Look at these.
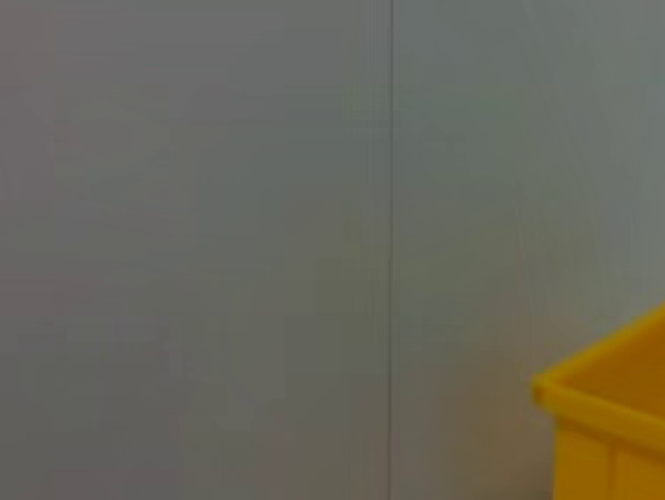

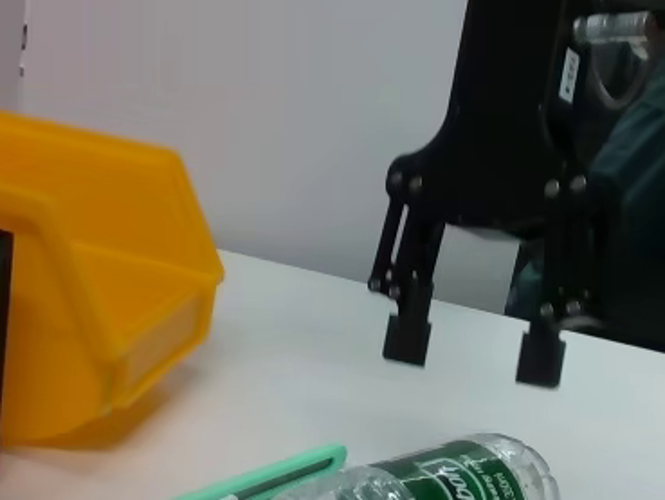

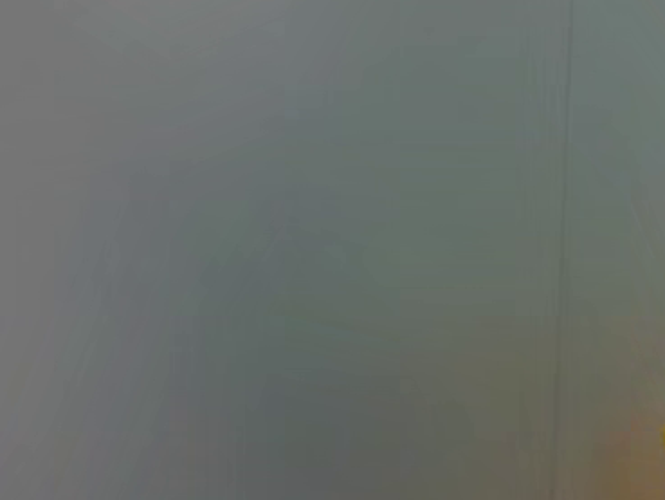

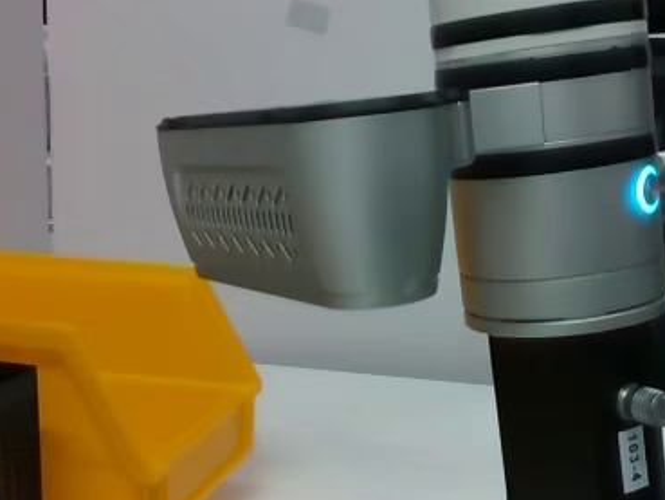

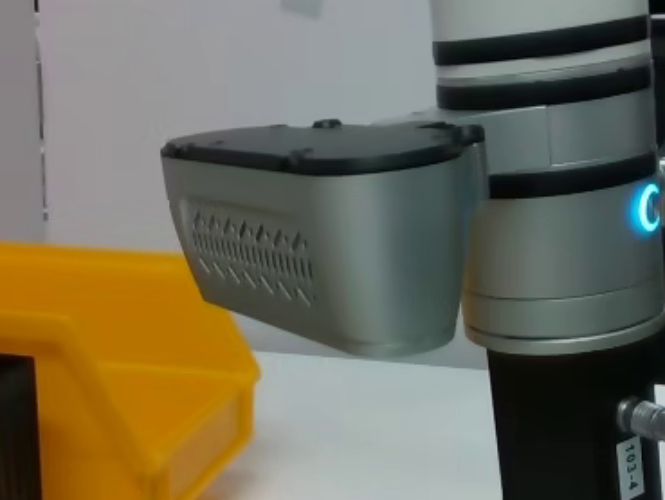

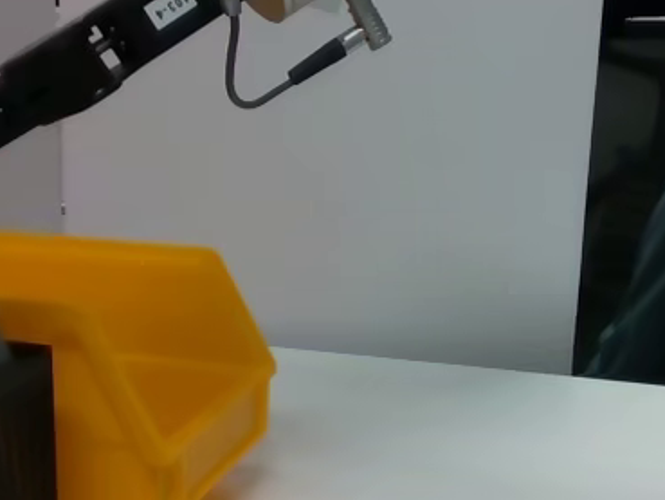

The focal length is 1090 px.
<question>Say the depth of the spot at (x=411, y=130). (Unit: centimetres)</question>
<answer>81.4</answer>
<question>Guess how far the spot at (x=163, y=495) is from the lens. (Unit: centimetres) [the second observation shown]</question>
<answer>47.6</answer>
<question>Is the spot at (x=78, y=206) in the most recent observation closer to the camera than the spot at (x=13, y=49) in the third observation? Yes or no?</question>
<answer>No</answer>
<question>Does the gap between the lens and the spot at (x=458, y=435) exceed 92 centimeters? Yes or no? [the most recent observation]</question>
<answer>No</answer>
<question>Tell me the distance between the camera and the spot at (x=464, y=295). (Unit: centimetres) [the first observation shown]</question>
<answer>44.7</answer>
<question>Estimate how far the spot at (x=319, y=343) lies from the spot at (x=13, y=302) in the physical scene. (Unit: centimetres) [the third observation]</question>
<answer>13.3</answer>
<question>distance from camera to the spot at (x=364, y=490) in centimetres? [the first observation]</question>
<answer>43.3</answer>
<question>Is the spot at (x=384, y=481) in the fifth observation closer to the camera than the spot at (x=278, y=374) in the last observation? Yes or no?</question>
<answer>Yes</answer>
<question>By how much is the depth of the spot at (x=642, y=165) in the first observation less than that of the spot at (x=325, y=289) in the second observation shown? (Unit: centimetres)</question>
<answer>26.9</answer>
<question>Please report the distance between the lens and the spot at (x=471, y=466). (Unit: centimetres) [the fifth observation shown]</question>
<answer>60.5</answer>
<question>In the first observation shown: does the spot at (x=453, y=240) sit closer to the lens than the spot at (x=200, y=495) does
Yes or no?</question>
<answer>No</answer>
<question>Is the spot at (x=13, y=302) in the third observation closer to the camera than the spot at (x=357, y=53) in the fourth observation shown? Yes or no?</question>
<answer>Yes</answer>
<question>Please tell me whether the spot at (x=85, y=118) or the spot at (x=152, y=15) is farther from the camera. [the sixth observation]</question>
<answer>spot at (x=85, y=118)</answer>
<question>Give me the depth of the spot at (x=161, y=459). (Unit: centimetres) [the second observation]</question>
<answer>50.8</answer>
